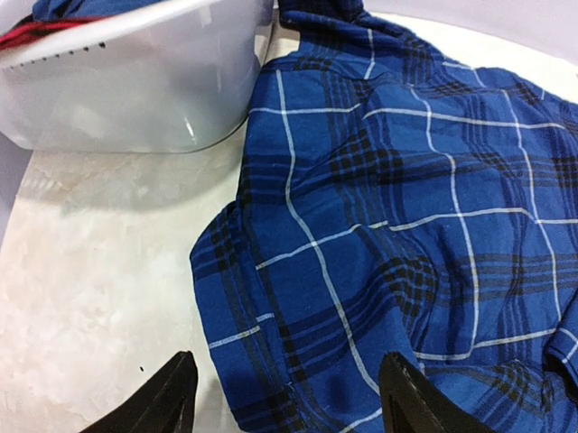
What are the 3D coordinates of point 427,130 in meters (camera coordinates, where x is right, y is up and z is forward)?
(0.119, 0.069, 0.236)

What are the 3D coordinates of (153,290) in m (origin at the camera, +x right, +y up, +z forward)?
(-0.097, -0.058, 0.204)

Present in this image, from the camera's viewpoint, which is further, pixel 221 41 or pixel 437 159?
pixel 437 159

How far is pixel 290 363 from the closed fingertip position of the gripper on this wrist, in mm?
87

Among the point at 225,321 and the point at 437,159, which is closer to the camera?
the point at 225,321

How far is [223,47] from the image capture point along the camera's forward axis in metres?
0.165

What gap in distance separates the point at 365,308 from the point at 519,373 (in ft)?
0.356

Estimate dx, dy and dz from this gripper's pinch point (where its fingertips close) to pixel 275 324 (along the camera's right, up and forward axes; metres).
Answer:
(-0.007, -0.017, 0.087)

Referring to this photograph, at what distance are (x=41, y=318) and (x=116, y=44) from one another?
0.219m

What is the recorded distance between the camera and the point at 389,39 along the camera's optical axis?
0.290 metres

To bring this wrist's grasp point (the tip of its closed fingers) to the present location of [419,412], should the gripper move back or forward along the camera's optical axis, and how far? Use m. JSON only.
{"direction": "back", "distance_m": 0.032}

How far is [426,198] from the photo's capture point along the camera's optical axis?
0.215m

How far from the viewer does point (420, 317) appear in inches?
6.96

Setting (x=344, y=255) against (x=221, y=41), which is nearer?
(x=221, y=41)

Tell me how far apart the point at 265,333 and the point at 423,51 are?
32.6 cm

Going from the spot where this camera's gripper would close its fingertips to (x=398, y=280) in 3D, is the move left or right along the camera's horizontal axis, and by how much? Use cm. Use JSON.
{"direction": "right", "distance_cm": 6.6}

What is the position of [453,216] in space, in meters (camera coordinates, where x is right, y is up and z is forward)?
(0.126, -0.004, 0.209)

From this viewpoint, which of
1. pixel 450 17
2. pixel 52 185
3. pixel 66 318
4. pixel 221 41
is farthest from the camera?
pixel 450 17

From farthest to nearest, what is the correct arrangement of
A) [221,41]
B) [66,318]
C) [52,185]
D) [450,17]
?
1. [450,17]
2. [52,185]
3. [66,318]
4. [221,41]

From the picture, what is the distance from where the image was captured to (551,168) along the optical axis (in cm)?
23.6

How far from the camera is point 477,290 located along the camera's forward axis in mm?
179

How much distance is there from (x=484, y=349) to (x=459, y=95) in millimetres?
235

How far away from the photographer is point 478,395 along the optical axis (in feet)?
0.394

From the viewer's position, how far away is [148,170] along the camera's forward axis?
247mm

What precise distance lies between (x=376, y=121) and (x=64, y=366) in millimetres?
311

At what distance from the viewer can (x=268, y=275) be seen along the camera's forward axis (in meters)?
0.194

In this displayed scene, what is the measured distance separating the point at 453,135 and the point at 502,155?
0.195 feet
